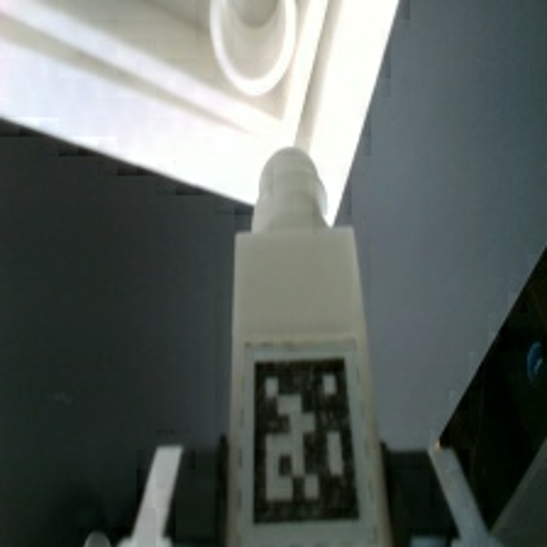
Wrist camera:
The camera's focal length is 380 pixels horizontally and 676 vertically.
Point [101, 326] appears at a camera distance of 24.3 centimeters.
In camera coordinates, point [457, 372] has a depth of 28.3 centimeters.
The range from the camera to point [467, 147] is 20.8 centimeters.
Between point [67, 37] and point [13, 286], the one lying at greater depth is point [13, 286].
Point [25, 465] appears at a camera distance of 29.5 centimeters.
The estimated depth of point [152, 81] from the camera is 15.5 centimeters.
